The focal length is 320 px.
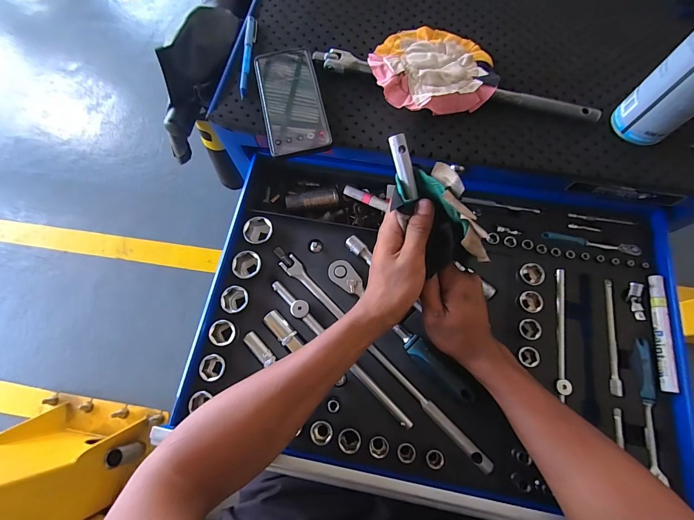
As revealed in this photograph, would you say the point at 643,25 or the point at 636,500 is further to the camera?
the point at 643,25

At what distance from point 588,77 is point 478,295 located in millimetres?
327

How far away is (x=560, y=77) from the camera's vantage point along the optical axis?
41.8 centimetres

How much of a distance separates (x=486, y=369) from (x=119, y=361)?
4.641 ft

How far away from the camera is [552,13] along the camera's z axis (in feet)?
1.428

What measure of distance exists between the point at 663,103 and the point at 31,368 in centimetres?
187.9

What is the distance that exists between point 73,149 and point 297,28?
169.8cm

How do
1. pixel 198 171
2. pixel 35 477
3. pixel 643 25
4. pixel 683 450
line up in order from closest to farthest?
1. pixel 683 450
2. pixel 643 25
3. pixel 35 477
4. pixel 198 171

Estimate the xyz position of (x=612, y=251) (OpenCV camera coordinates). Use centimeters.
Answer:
(35.3, -1.1, 42.7)

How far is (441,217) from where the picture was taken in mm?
330

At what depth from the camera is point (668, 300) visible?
0.393 metres

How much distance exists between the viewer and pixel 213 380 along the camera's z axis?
387 millimetres

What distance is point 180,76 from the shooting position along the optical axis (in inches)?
17.47

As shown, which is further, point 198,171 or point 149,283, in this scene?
point 198,171

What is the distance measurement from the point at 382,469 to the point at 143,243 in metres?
1.449

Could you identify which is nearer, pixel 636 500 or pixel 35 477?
pixel 636 500

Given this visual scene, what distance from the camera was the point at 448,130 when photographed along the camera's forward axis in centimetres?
39.8

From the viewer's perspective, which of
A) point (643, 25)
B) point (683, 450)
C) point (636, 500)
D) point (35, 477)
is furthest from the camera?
point (35, 477)

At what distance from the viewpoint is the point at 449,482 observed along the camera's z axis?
353 mm

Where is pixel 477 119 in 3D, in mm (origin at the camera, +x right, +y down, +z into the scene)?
(161, -173, 395)

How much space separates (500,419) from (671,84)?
388 millimetres

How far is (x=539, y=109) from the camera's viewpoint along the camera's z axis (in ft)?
1.273

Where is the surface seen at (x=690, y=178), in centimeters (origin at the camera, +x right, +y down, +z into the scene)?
(38.2, -9.1, 35.7)
